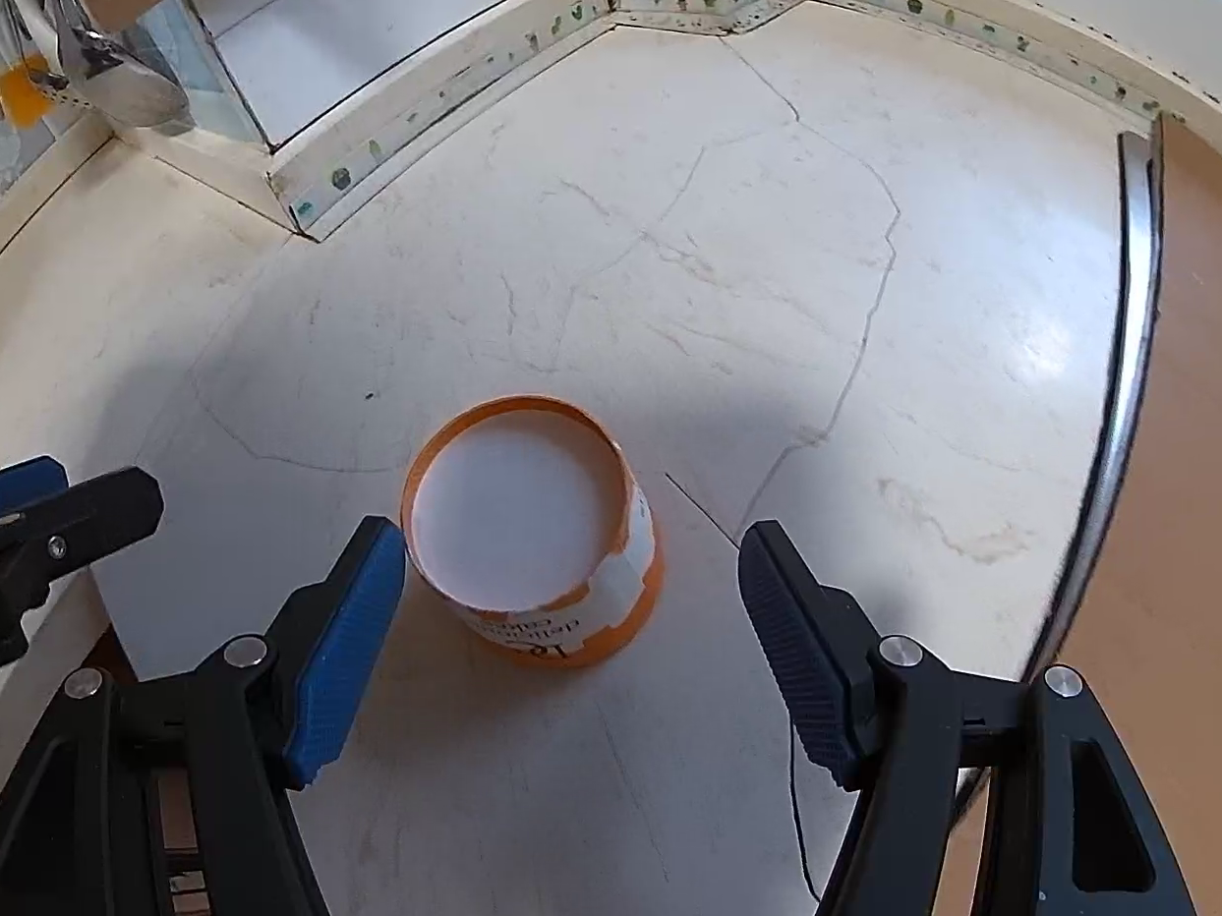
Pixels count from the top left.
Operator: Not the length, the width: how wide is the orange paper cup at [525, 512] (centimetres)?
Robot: around 4.6 centimetres
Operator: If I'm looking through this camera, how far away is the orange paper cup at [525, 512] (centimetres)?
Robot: around 12.0 centimetres
